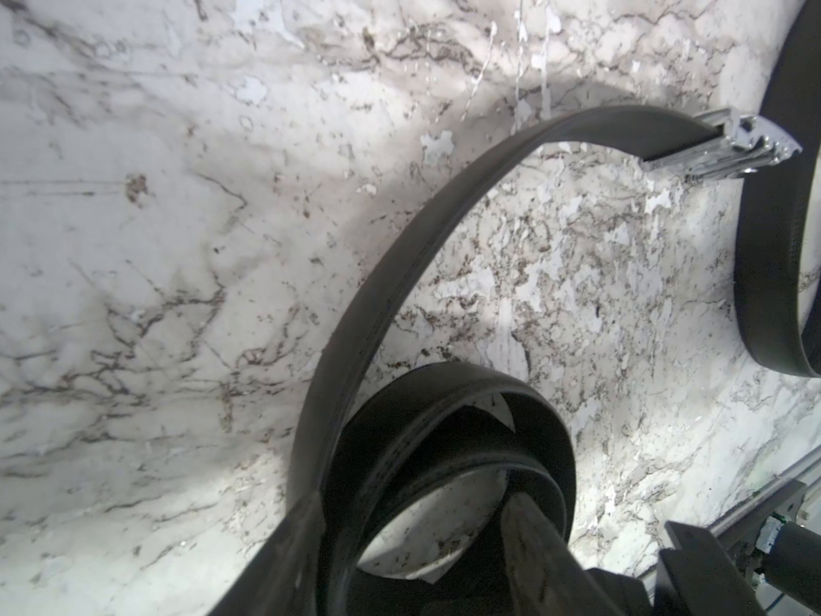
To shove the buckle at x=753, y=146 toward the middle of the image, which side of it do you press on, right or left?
Right.
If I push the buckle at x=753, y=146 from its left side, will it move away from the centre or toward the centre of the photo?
Away from the centre.
